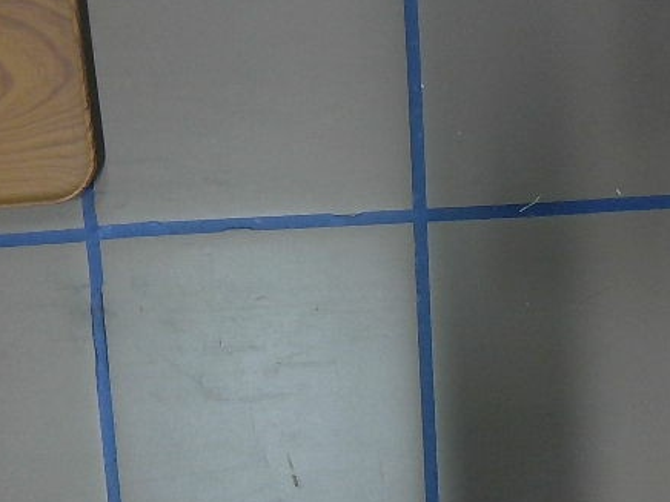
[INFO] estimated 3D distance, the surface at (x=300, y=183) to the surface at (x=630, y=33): 25.9 centimeters
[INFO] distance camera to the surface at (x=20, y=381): 54.9 centimeters
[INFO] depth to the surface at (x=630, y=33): 49.9 centimeters
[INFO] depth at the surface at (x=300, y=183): 52.4 centimeters
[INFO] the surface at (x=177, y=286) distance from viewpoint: 53.5 centimeters
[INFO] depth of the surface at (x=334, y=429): 53.0 centimeters
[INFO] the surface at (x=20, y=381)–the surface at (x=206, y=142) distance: 22.9 centimeters
